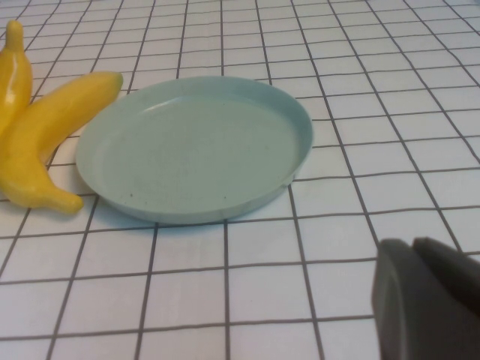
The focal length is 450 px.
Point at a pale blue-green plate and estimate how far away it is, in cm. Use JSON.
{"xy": [195, 146], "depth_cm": 37.4}
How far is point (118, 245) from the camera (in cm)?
29.7
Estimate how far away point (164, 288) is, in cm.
27.1
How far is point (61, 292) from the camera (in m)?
0.270
